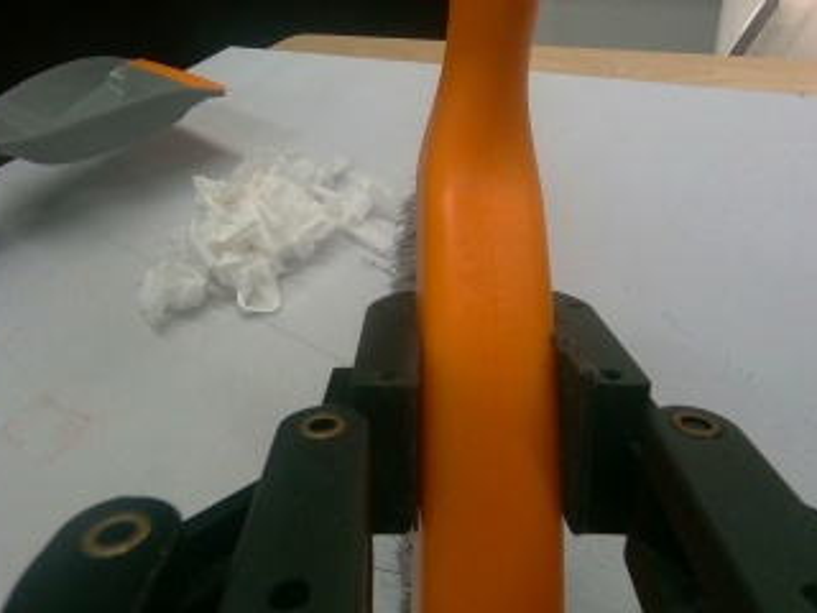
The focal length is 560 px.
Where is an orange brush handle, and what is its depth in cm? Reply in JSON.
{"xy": [488, 565], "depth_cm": 7.9}
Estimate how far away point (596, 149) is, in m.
0.341
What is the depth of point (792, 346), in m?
0.214
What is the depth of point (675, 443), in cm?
6.7
